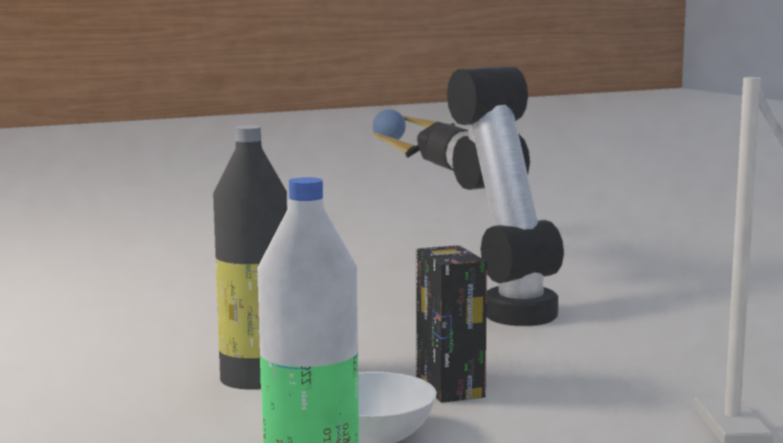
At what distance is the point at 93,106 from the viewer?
154.70 inches

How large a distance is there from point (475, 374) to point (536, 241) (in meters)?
0.337

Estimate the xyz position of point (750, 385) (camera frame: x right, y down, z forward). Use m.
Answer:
(0.432, 0.197, 1.410)

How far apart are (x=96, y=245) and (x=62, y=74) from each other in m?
1.865

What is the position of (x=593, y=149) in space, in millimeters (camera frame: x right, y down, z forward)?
(569, -204, 3303)

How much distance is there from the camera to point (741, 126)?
1.210 meters

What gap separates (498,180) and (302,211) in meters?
0.695

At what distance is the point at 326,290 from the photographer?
3.290 ft

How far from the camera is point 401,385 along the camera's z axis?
1306 mm

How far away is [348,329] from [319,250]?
76 mm

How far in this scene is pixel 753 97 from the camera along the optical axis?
1.197 metres

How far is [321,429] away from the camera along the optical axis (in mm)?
1027

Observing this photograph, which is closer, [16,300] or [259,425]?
[259,425]

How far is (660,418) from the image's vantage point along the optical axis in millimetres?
1306

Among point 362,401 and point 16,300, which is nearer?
point 362,401

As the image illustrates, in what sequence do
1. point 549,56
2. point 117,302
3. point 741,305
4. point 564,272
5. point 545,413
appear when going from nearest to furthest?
1. point 741,305
2. point 545,413
3. point 117,302
4. point 564,272
5. point 549,56

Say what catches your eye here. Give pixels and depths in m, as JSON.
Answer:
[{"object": "bottle", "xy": [308, 327], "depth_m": 1.005}]

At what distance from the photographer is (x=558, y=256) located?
1.659 meters
